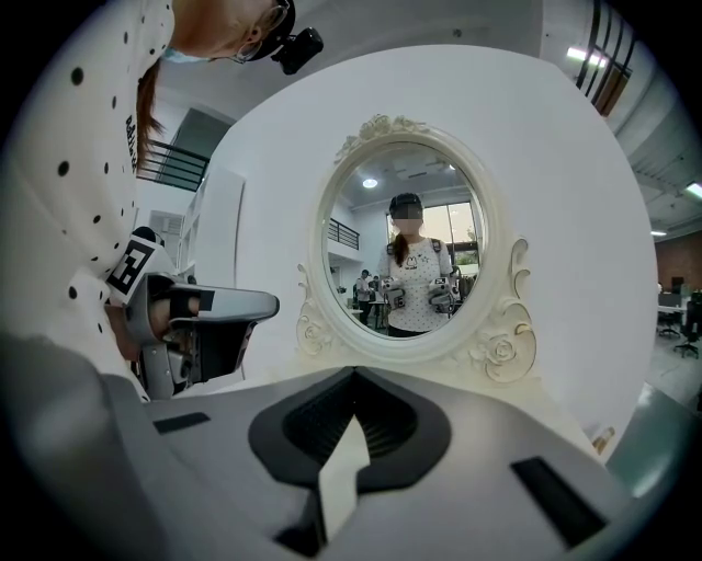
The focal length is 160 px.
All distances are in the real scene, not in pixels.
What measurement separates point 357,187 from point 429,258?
1.035 ft

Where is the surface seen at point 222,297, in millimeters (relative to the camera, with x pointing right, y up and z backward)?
(-121, -13, -129)

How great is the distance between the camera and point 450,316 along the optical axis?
333 mm

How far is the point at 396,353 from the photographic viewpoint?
0.371 metres

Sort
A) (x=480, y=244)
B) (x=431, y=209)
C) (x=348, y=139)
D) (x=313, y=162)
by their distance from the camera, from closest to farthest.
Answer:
(x=480, y=244), (x=431, y=209), (x=348, y=139), (x=313, y=162)

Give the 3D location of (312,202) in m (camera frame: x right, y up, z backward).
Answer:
(-0.141, 0.274, -0.519)

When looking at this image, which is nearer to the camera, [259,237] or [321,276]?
[321,276]

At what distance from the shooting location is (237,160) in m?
1.160

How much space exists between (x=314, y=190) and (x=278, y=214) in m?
0.240

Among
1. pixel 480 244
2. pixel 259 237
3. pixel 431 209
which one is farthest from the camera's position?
pixel 259 237

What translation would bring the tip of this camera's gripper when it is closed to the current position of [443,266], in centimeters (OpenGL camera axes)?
(21.9, 9.1, -25.5)

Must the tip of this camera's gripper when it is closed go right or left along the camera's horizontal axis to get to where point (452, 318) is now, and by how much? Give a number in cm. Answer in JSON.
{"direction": "right", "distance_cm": 22.2}

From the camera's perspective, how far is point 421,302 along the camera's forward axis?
38.3 cm

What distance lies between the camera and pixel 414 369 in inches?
14.19

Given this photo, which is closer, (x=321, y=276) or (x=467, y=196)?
(x=467, y=196)

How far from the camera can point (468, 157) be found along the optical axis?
0.284 meters

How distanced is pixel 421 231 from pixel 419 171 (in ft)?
0.580

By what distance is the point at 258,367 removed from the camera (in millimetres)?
783

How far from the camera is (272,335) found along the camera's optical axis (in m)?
0.688

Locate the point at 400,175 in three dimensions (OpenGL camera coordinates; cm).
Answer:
(13.4, 30.6, -41.4)

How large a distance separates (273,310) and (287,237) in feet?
1.817

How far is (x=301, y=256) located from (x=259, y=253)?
348 mm

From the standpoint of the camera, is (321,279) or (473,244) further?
(321,279)

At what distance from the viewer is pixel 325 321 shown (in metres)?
0.488

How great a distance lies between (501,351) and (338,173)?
64.5 cm

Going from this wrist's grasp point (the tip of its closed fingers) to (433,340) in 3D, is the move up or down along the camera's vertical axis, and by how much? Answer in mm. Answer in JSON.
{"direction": "down", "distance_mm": 74}

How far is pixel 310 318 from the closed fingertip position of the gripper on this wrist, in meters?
0.437
